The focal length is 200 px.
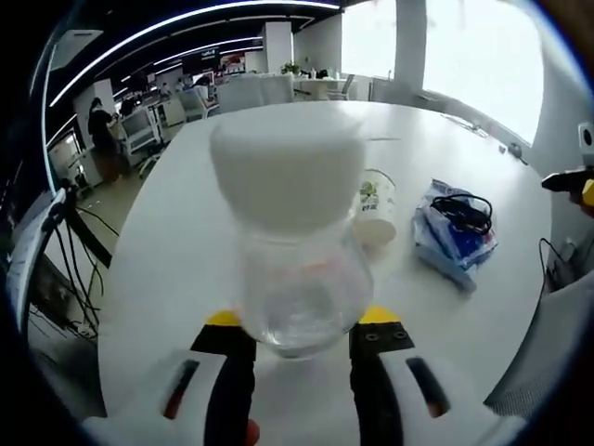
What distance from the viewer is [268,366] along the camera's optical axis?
0.444ft

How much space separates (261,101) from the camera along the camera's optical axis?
0.93m

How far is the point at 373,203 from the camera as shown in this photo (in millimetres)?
206

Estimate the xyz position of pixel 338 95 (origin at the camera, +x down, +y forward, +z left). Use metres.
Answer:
(-1.986, 2.581, -0.550)

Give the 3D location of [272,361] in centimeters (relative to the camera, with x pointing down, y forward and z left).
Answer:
(12.4, 13.9, 2.7)

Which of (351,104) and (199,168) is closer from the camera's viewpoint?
(199,168)

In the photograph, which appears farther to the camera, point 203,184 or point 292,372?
point 203,184

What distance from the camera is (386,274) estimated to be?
0.660ft

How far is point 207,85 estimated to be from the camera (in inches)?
77.98

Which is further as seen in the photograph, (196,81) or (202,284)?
(196,81)

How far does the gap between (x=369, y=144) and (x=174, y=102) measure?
17.890 feet

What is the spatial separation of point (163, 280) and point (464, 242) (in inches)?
15.52

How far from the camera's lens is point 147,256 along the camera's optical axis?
0.713 ft

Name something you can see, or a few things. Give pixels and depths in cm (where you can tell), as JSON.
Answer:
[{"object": "clear plastic bottle", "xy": [299, 279]}, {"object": "blue plastic packet", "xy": [455, 243], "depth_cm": 18.8}, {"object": "paper cup", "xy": [375, 206], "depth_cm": 20.3}, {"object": "white cap", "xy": [286, 172]}, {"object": "white table", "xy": [186, 242], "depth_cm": 23.9}]

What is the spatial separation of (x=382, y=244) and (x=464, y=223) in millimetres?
118

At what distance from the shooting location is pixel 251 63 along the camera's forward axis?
4287mm

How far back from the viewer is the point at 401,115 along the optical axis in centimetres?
81.0

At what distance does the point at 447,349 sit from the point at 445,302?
0.06 metres
